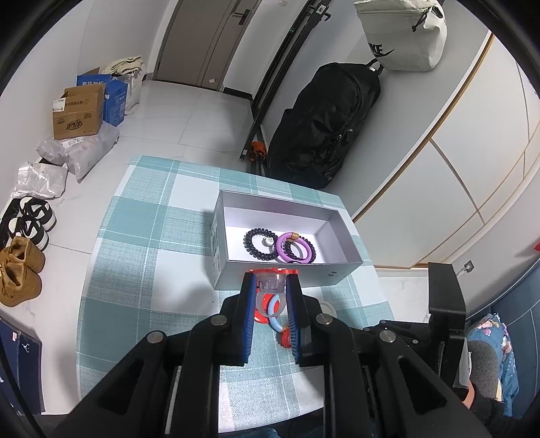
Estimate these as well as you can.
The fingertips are 10.1cm off the tabletop.
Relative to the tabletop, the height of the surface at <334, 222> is 4.7cm.
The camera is 21.2cm above the tabletop.
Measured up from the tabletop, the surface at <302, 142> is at 3.6cm.
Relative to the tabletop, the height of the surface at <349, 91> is 22.6cm.
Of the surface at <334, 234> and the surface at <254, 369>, the surface at <254, 369> is lower.
